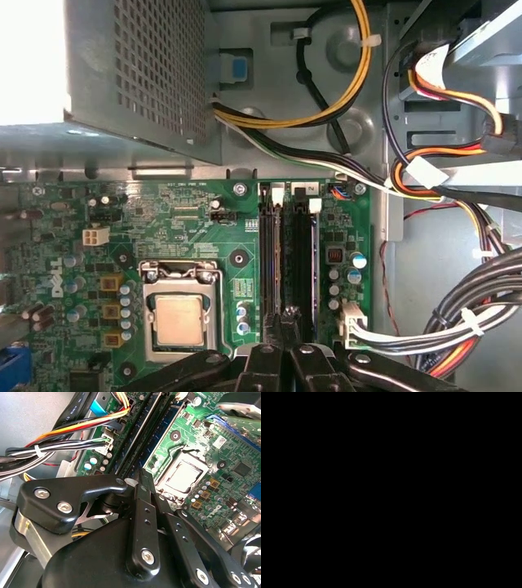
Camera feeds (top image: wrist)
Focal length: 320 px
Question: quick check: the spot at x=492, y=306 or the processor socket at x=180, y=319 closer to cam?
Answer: the spot at x=492, y=306

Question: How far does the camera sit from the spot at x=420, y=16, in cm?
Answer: approximately 16.7 cm

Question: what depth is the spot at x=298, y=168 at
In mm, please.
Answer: approximately 204 mm

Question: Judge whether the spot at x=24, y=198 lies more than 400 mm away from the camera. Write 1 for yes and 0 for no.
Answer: 0

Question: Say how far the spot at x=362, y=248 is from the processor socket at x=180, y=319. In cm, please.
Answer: approximately 12.1 cm

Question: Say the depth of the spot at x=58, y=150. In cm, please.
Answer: approximately 11.3 cm

